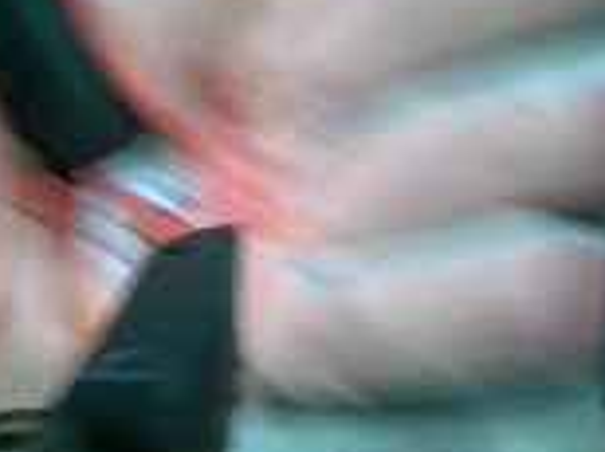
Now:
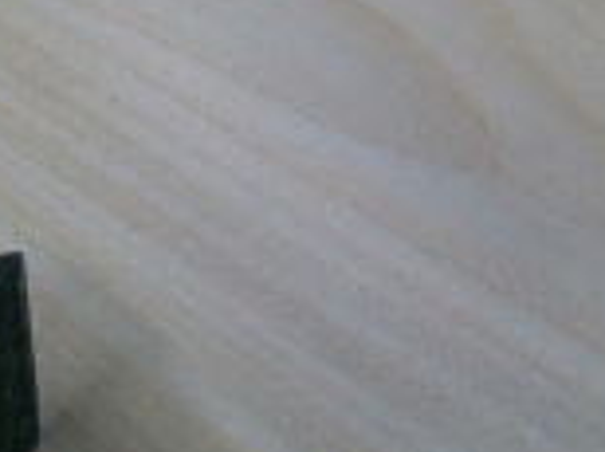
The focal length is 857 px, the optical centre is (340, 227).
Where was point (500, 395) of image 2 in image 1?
out of view
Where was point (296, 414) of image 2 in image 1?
out of view
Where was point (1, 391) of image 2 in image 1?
on the gripper
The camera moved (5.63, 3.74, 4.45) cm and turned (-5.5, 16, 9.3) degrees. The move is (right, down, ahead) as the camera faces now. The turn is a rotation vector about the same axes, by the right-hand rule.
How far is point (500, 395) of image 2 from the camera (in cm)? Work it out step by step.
Same point in image 1: out of view, so can't triangulate
Depth ≈ 10.1 cm
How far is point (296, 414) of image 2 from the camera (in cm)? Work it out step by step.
Same point in image 1: out of view, so can't triangulate
Depth ≈ 10.0 cm
